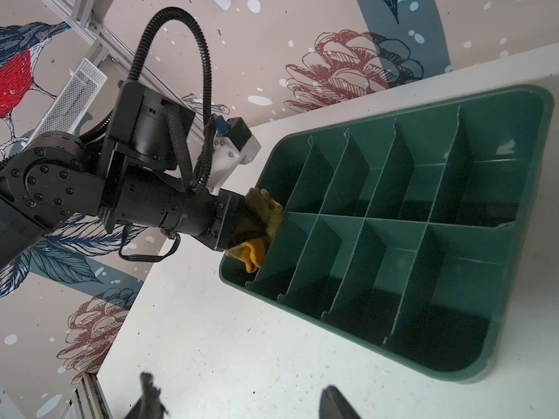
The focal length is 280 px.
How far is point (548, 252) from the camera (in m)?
0.24
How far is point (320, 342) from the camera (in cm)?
34.5
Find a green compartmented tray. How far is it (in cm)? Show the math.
Location: (405, 190)
Edges: (261, 176), (521, 241)
Size in the image = √((521 − 261)² + (241 − 176)²) = 268 px
Physical size ≈ 30.2 cm
Depth = focal length × physical size / size in the image = 280 × 30.2 / 268 = 31.6 cm
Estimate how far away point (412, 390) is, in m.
0.26
